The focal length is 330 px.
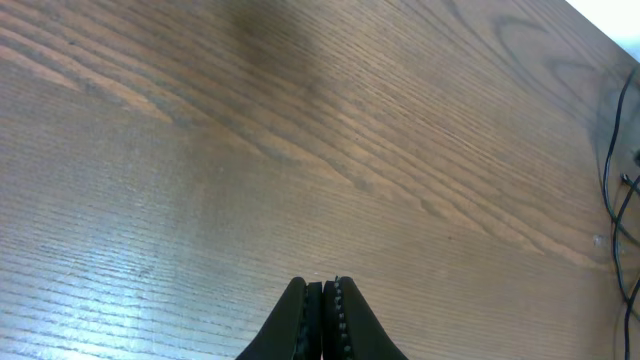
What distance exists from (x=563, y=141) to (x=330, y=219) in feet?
1.182

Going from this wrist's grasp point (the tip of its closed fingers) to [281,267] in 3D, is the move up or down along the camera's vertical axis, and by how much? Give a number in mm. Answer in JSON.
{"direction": "down", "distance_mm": 39}

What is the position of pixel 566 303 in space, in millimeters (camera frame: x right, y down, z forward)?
(322, 162, 424)

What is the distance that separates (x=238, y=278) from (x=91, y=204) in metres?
0.116

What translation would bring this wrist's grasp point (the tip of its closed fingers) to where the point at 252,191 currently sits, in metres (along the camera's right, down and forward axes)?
(-0.056, -0.025, 0.170)

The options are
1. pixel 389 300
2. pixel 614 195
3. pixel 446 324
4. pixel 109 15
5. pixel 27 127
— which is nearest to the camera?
pixel 27 127

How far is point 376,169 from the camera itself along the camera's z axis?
313 mm

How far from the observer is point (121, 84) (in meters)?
0.230

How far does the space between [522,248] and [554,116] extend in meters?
0.184

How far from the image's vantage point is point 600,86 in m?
0.476

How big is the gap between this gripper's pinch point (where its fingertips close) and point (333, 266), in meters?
0.201

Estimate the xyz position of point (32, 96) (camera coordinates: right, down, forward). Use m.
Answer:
(-0.189, -0.055, 0.210)

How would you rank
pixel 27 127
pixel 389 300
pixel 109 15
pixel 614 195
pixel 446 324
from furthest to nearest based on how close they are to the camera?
1. pixel 614 195
2. pixel 446 324
3. pixel 389 300
4. pixel 109 15
5. pixel 27 127

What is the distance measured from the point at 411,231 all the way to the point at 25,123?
31.9 centimetres

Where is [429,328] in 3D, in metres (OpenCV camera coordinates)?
(0.110, 0.152, 0.332)

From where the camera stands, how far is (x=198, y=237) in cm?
24.7

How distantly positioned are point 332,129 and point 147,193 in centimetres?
15.9

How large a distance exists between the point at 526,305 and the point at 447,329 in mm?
128

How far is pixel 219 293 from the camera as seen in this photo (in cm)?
25.2

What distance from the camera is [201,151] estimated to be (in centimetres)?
25.0

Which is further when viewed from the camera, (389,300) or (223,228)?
(389,300)

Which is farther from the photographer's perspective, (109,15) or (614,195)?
(614,195)

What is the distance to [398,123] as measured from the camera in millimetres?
326

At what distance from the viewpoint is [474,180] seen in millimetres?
365

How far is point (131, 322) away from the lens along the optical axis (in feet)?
0.746

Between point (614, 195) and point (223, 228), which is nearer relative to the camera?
point (223, 228)

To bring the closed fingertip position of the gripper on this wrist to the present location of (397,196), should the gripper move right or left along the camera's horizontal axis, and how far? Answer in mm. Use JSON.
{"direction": "right", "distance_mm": 75}
